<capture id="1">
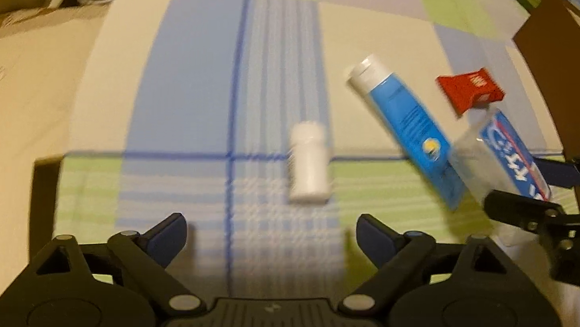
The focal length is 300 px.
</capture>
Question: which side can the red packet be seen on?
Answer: right

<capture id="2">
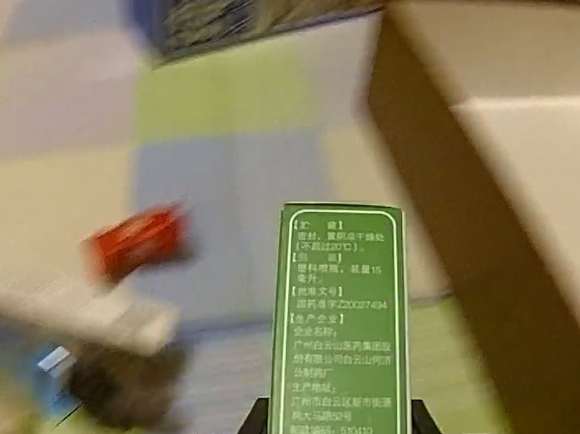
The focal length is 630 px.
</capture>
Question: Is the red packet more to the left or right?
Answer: left

